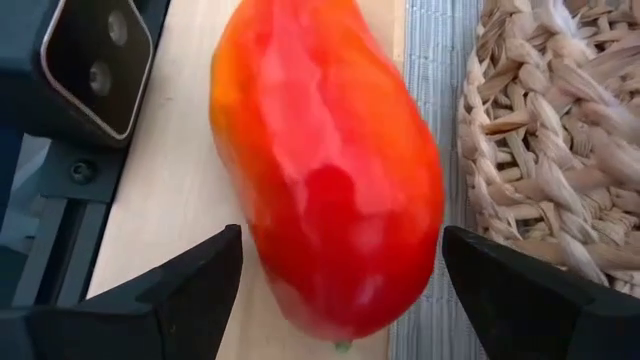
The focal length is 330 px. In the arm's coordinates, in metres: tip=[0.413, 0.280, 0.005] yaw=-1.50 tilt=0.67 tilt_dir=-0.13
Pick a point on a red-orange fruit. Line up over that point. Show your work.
Red-orange fruit: pixel (325, 150)
Going straight down, the gripper lands at: (350, 237)
Error right in the picture ≈ -0.015 m
Error up in the picture ≈ 0.016 m
Picture right, in the arm's axes = (cos(yaw), sin(yaw)) = (cos(-1.50), sin(-1.50)) = (0.071, -0.997)
Picture up, in the arm's axes = (-sin(yaw), cos(yaw)) = (0.997, 0.071)
Move = error right × picture right + error up × picture up = -0.015 × (0.071, -0.997) + 0.016 × (0.997, 0.071) = (0.015, 0.016) m
New position = tip + move = (0.413, 0.280) + (0.015, 0.016) = (0.428, 0.296) m
Length of the move = √(0.015² + 0.016²) = 0.022 m
Already lined up (within 0.02 m)? 0.022 ≥ 0.02, so no
